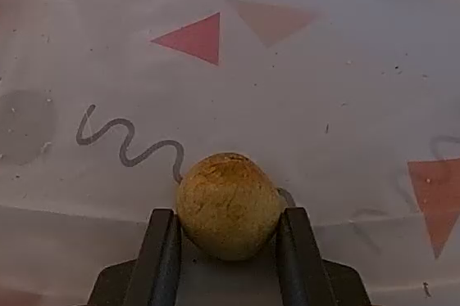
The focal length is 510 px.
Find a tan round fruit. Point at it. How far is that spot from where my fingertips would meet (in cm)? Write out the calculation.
Where the fingertips would meet: at (231, 227), depth ~ 12.9 cm
Tan round fruit: at (230, 207), depth ~ 11.1 cm
Forward = object depth - fingertip depth = 11.1 - 12.9 = -1.8 cm
Right of the fingertips ~ 0.0 cm
Down from the fingertips ~ -1.0 cm
Distance = sqrt(forward**2 + right**2 + down**2) = sqrt((-1.8)**2 + 0.0**2 + (-1.0)**2) = 2.1 cm
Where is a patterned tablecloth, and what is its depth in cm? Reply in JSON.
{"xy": [403, 25], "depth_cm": 16.8}
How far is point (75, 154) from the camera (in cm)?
14.5
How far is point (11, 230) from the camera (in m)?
0.128
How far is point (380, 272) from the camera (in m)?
0.112
